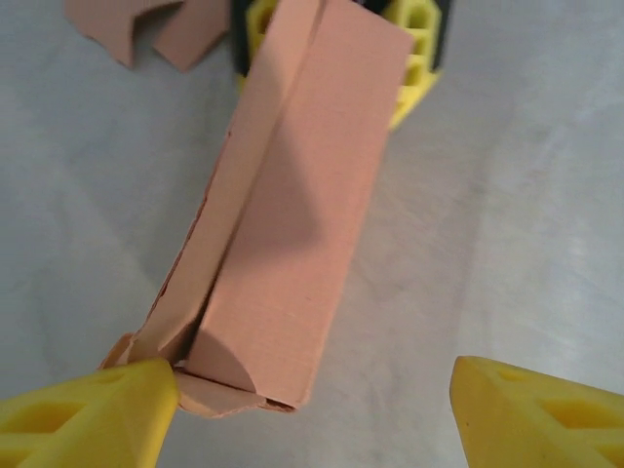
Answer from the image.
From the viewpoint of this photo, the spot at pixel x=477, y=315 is 0.21 metres away.
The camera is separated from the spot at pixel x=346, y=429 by 0.20 metres.
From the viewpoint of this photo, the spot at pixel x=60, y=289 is 0.25 metres away.
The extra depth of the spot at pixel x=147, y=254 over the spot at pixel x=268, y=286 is 0.13 metres.
